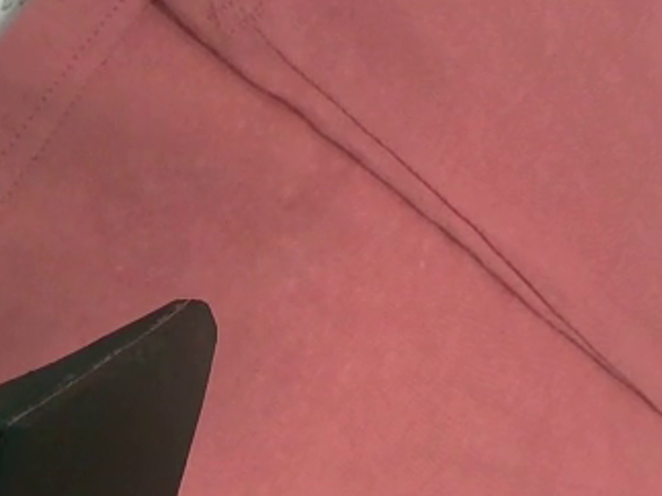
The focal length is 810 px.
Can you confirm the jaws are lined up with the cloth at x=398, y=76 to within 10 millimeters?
No.
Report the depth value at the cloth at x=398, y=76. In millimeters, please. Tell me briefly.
Estimated at 221 millimeters.
